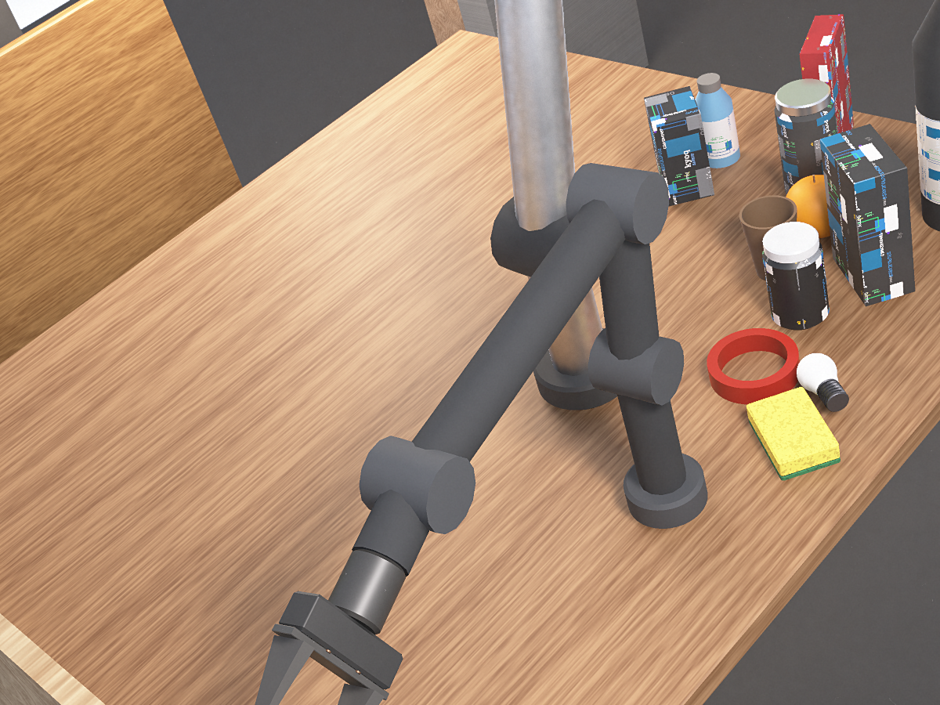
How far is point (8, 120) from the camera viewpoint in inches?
108.96

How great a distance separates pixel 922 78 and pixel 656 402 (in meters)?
0.536

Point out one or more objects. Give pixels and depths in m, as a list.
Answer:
- bulb (822, 381): 1.447 m
- jar (803, 127): 1.664 m

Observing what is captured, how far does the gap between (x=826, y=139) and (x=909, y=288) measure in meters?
0.195

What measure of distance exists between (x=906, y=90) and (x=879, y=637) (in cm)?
176.6

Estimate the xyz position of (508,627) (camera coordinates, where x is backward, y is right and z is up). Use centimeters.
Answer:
(-134.4, 3.8, -26.8)

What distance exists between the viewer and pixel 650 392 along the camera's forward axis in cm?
126.5

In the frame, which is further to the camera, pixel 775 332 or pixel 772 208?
pixel 772 208

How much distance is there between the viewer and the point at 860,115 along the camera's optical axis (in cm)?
186.4

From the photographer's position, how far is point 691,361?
5.158 ft

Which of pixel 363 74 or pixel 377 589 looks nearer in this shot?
pixel 377 589

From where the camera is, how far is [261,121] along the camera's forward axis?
4.397 meters

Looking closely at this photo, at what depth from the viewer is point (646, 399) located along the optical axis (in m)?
1.278

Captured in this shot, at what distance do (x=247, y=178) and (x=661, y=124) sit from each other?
2.571 meters

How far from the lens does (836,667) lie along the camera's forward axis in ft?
7.626

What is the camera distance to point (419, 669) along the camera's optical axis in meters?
1.333

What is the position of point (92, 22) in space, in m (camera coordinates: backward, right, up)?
(-2.834, -0.777, 0.679)

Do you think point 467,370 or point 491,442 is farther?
point 491,442
